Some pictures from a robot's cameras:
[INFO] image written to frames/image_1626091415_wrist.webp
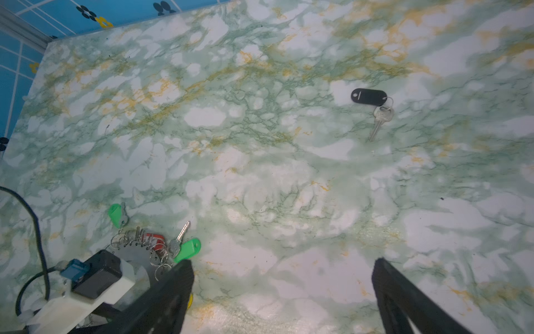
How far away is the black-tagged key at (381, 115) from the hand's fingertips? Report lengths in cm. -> 24.2
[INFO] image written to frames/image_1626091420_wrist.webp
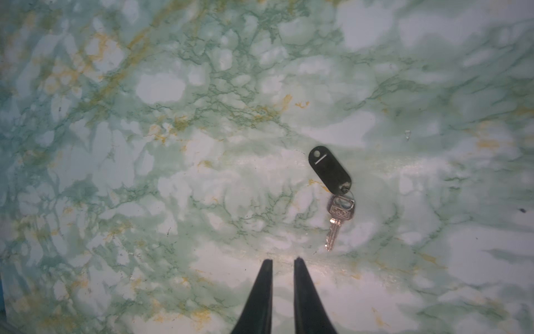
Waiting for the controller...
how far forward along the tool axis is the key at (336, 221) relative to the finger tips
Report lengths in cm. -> 7.2
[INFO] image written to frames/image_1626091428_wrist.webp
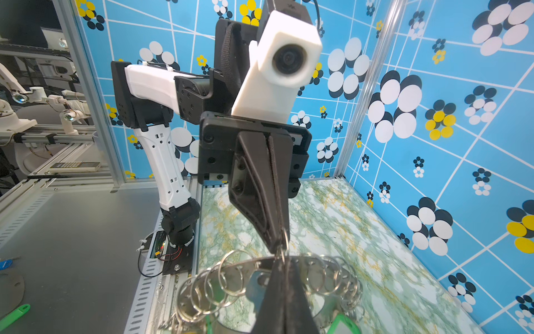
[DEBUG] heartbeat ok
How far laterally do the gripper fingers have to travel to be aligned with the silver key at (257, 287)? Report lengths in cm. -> 0.9 to the left
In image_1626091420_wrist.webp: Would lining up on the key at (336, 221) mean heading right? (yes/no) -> Yes.
